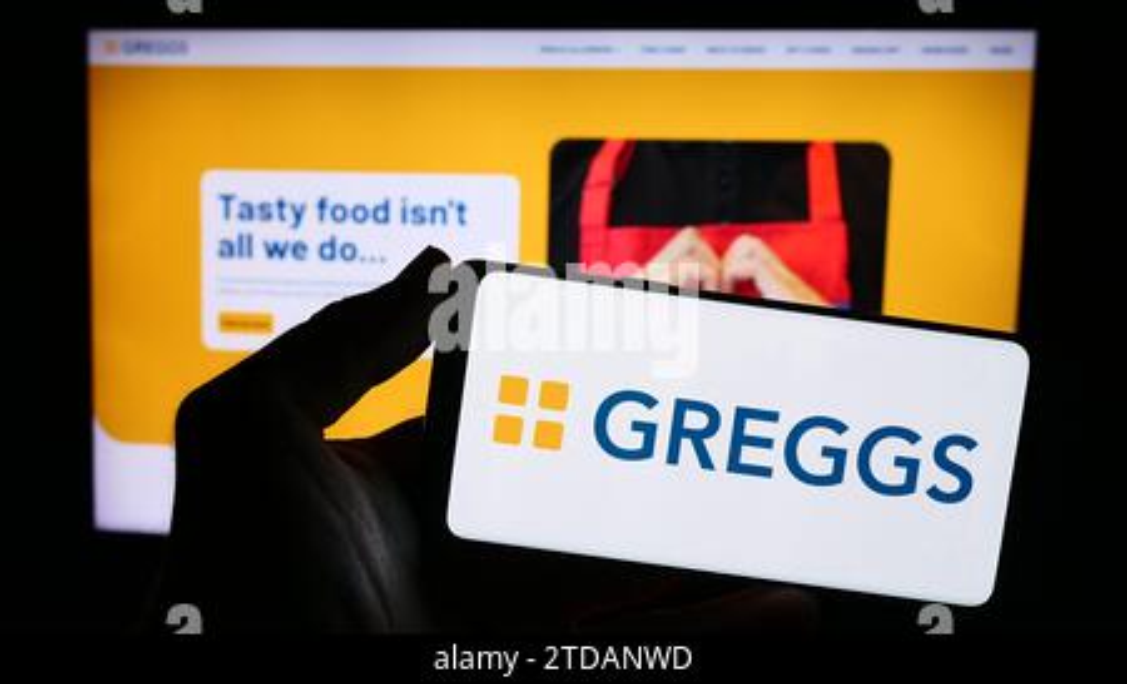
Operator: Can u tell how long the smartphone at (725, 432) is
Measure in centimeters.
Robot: Approximately 17.3 cm.
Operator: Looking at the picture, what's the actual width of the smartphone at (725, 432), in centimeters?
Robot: Approximately 8.0 cm.
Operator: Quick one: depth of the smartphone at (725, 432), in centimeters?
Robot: Approximately 33.9 cm.
